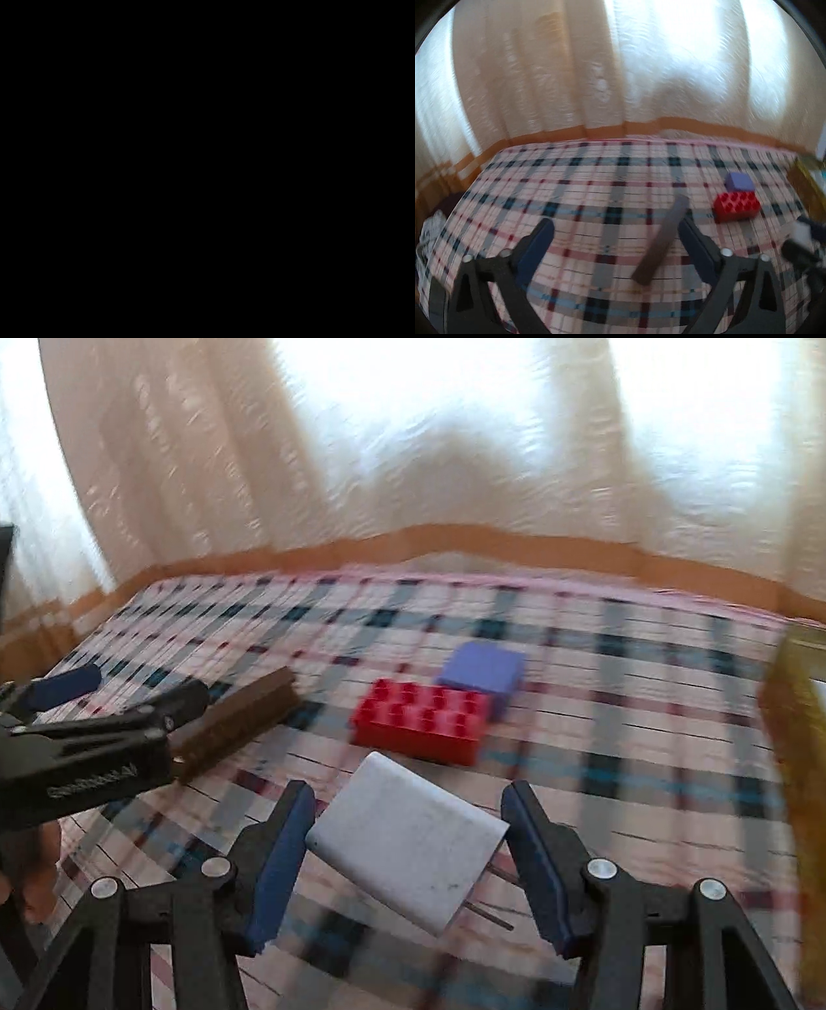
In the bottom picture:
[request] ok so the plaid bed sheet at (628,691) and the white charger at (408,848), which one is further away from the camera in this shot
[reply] The plaid bed sheet is further away.
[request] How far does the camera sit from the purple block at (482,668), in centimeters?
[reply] Looks like 21.0 centimeters.
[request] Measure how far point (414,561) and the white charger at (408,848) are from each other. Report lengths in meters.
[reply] It's about 0.314 meters.
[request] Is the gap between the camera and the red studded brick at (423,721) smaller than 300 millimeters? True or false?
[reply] true
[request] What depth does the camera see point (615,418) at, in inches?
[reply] It's 8.3 inches away.
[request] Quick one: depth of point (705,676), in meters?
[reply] 0.202 meters or so.
